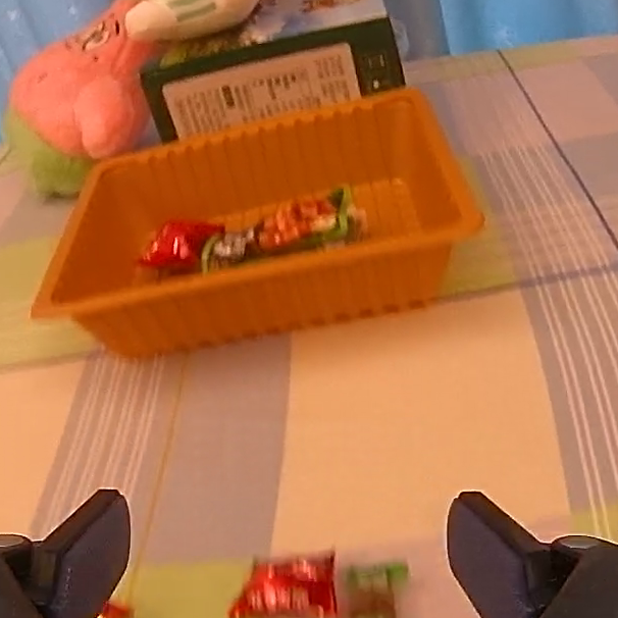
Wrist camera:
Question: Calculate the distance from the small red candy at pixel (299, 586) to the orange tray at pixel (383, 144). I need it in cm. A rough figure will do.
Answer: 36

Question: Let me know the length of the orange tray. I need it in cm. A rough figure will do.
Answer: 27

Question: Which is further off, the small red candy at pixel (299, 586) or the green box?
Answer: green box

